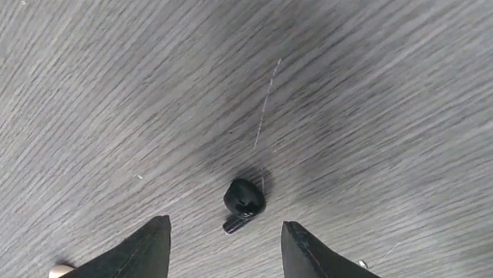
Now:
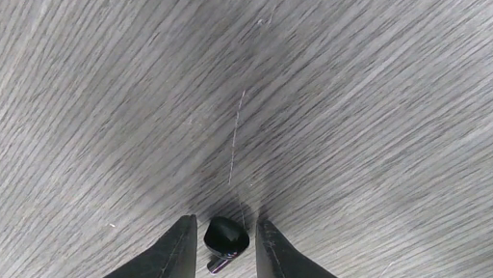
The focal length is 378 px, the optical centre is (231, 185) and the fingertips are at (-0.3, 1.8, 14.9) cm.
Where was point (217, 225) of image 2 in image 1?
[237, 187]
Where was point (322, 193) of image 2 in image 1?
[340, 166]
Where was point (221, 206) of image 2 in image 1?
[244, 168]
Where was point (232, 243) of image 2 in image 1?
[249, 205]
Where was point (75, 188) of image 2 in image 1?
[111, 137]
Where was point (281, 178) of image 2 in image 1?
[303, 147]
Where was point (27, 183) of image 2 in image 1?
[67, 128]
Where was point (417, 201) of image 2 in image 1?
[430, 184]
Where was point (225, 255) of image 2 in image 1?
[243, 214]
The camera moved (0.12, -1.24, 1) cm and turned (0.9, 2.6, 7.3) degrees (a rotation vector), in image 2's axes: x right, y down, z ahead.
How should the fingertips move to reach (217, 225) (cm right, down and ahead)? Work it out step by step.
Same point in image 1: (237, 187)
Lens distortion: small
Corrected for the turn = (237, 187) rotated by (-0.9, -2.6, -7.3) degrees = (220, 193)
Parallax in y = 193 - 225 = -32 px
Pixels from centre = 193 - 185 = 8 px
Depth = (focal length * move down - pixels from centre * move ahead) / parallax = (378 * (-1.24) - 8 * 1) / (-32) = (-468.72 - 8) / (-32) = -476.72 / (-32) = 14.9 cm
Right of the camera = (x - centre x) * depth / focal length = (217 - 231) * 14.9 / 378 = -0.6 cm
Down from the camera = (y - centre y) * depth / focal length = (225 - 185) * 14.9 / 378 = 1.6 cm
Offset = (right, down, depth) - fingertips = (-0.6, 1.6, 14.9) - (-0.3, 1.8, 14.9) = (-0.3, -0.2, 0.0) cm
Is that point where the fingertips would close? yes
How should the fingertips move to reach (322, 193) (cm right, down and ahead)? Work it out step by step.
Same point in image 1: (340, 166)
Lens distortion: small
Corrected for the turn = (340, 166) rotated by (-0.9, -2.6, -7.3) degrees = (319, 160)
Parallax in y = 160 - 193 = -33 px
Pixels from centre = 160 - 185 = -25 px
Depth = (focal length * move down - pixels from centre * move ahead) / parallax = (378 * (-1.24) - (-25) * 1) / (-33) = (-468.72 - (-25)) / (-33) = -443.72 / (-33) = 13.4 cm
Right of the camera = (x - centre x) * depth / focal length = (322 - 231) * 13.4 / 378 = 3.2 cm
Down from the camera = (y - centre y) * depth / focal length = (193 - 185) * 13.4 / 378 = 0.3 cm
Offset = (right, down, depth) - fingertips = (3.2, 0.3, 13.4) - (-0.3, 1.8, 14.9) = (3.5, -1.5, -1.5) cm
Is that point where the fingertips would close? no
